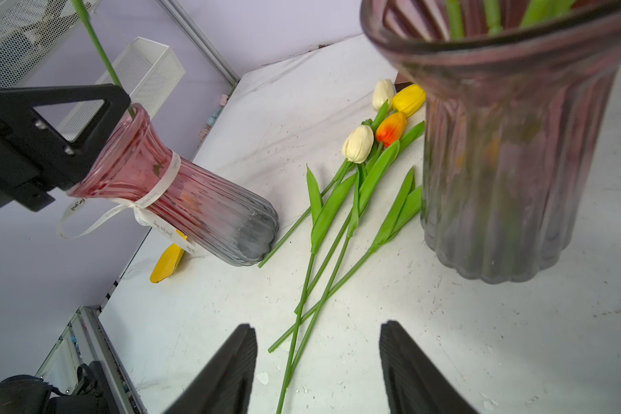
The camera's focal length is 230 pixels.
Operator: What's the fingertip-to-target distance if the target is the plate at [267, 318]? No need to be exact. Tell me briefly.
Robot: I can't tell, because I don't see any plate.
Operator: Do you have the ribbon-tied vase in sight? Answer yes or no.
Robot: yes
